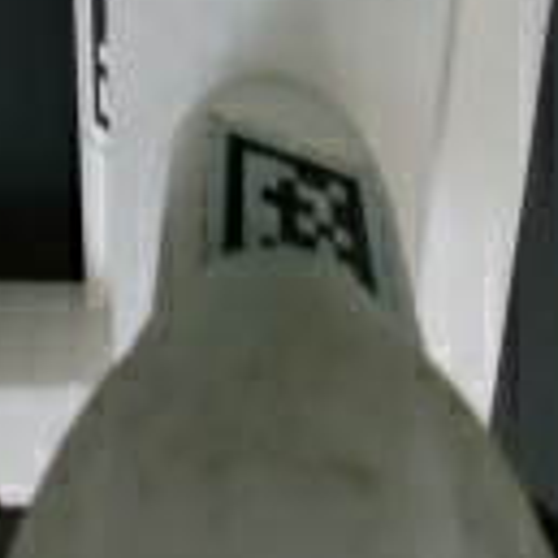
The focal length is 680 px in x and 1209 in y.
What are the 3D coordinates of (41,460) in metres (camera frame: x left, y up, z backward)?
(0.060, -0.026, -0.170)

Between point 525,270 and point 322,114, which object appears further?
point 525,270

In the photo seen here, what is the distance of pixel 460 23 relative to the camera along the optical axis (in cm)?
15.2

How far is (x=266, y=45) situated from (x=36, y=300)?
0.10 m

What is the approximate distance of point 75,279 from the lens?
0.628 ft

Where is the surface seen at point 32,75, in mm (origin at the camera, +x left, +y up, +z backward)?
(65, 30, -174)

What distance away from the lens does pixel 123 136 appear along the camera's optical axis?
0.376 feet

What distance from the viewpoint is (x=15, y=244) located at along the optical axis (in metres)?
0.19

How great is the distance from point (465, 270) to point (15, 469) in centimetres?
11.5

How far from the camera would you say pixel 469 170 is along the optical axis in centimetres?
16.3

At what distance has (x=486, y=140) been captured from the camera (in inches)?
6.34

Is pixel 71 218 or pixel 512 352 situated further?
pixel 512 352

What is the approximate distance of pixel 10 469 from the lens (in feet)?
0.56

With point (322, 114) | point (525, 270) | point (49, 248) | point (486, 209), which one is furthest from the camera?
point (525, 270)

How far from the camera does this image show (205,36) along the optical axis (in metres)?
0.11

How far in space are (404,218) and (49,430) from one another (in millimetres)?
96

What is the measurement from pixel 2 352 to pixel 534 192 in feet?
0.49

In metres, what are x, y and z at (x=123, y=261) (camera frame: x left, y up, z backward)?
(0.028, 0.002, -0.119)

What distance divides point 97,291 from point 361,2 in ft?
0.32

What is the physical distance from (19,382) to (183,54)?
0.09m

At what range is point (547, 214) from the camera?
205 millimetres

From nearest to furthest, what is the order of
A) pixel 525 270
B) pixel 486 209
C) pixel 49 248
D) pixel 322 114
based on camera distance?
1. pixel 322 114
2. pixel 486 209
3. pixel 49 248
4. pixel 525 270

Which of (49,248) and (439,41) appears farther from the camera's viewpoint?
(49,248)
